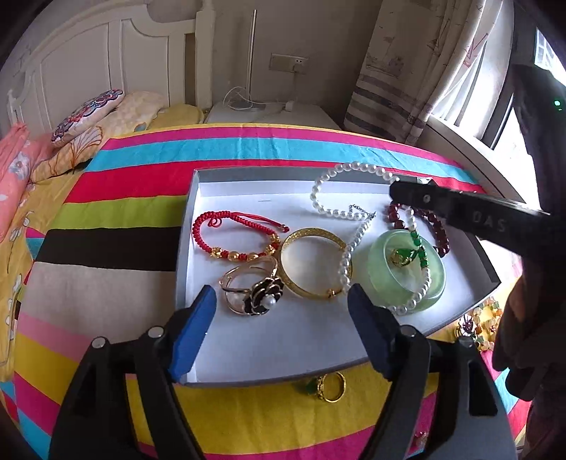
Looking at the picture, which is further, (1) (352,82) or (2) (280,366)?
(1) (352,82)

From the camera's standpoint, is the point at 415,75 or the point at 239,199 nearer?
the point at 239,199

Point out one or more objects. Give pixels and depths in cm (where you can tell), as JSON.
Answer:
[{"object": "red cord bracelet", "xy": [233, 233]}, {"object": "black flower bangle", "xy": [255, 293]}, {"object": "jade bangle", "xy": [406, 272]}, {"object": "green stone", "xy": [325, 385], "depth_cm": 11.0}, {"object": "gold bangle", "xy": [314, 262]}, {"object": "pearl necklace", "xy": [339, 212]}]

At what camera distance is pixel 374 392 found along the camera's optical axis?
107mm

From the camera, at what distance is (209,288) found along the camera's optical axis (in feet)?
0.34

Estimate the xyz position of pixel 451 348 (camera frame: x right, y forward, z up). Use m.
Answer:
(0.067, 0.058, -0.046)

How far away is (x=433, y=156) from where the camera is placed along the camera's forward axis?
393mm

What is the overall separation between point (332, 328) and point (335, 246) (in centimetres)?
7.0

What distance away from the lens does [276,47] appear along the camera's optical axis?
70.6cm

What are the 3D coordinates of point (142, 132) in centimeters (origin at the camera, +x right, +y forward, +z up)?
(-24.9, 29.9, 17.9)

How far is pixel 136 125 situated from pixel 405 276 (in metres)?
0.85

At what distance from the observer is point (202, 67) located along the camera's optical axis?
0.69 metres

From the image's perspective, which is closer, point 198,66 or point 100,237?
point 100,237

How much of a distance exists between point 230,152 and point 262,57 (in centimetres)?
82.5

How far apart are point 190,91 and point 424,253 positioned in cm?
105.8

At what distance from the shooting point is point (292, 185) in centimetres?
21.2

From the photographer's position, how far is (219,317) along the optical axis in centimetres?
13.0

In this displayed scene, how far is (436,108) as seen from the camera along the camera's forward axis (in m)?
0.49
